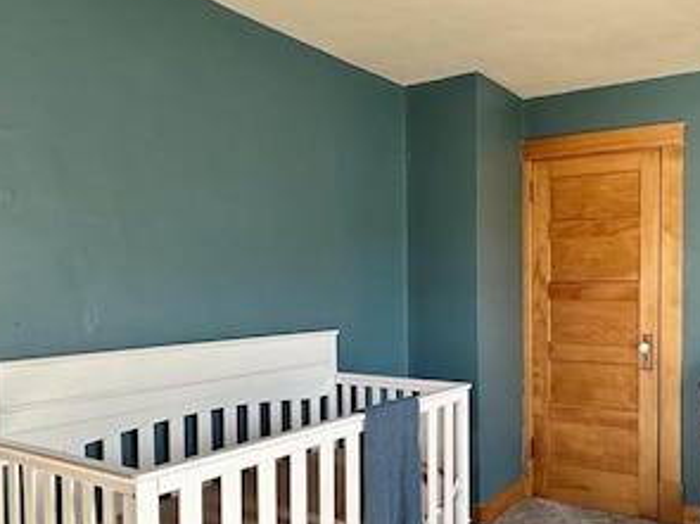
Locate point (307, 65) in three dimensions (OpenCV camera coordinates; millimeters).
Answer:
(-136, -887, 2918)

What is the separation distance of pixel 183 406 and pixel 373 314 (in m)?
1.15

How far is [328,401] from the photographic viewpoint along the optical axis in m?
2.82

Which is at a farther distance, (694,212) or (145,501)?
(694,212)

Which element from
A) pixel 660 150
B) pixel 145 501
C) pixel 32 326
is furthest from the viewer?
pixel 660 150

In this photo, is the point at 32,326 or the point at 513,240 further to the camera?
the point at 513,240

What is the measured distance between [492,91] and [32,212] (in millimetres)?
2186

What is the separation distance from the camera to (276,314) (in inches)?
108

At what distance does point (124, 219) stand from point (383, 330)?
1.40 meters

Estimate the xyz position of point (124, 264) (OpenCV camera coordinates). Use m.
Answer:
(-0.70, 0.02, 2.28)

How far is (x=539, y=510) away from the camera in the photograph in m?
3.11

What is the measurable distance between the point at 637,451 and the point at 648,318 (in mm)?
747

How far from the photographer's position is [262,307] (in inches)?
106

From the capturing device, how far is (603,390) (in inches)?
121

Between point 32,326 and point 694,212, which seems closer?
point 32,326

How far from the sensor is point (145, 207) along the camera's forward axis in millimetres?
2352

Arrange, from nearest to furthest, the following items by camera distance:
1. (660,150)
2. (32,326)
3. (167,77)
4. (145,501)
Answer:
1. (145,501)
2. (32,326)
3. (167,77)
4. (660,150)

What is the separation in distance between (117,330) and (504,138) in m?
2.15

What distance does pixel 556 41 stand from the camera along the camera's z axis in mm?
2627

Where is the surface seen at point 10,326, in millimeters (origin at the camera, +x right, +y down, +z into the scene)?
(-919, 199, 2024)

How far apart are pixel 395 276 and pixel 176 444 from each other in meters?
1.47

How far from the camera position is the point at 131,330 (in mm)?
2277

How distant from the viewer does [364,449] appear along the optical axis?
1.91m
